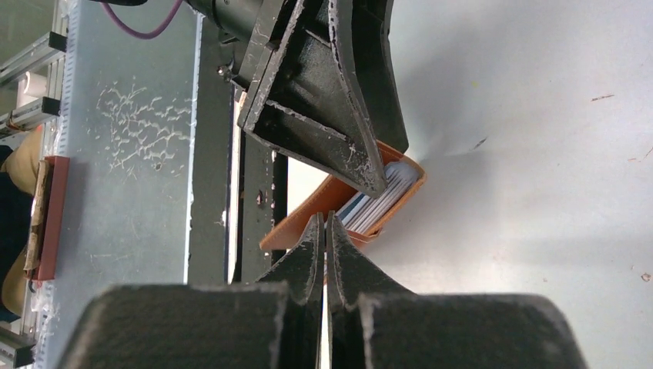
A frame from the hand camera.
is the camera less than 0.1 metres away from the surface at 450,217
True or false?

false

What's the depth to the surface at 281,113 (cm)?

18.0 centimetres

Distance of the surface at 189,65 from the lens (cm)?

40.6 centimetres

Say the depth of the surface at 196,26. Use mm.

408 millimetres

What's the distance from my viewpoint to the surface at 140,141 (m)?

0.445 metres

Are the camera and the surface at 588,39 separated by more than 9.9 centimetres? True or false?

true

